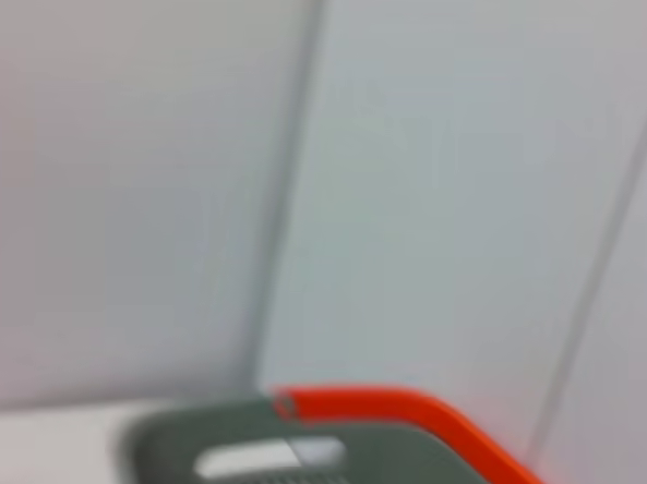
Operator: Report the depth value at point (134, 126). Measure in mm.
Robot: 591 millimetres, roughly.
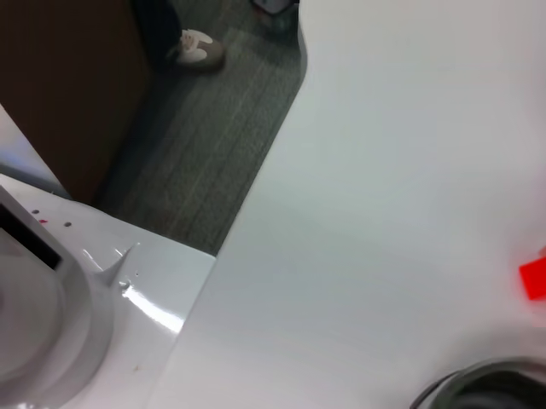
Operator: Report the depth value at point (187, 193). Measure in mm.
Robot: 1137 millimetres, roughly.
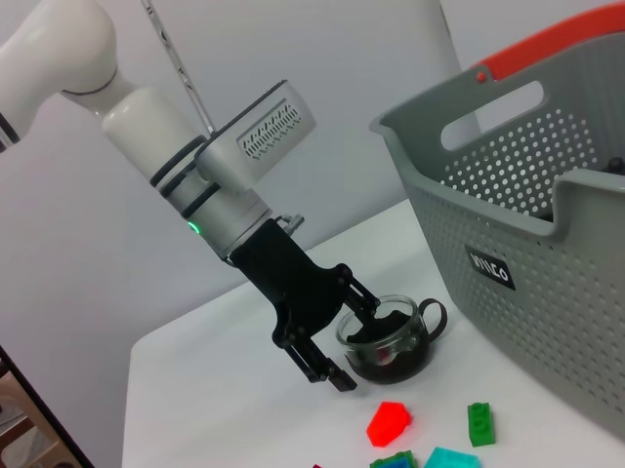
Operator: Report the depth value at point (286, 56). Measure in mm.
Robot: 755 millimetres, roughly.
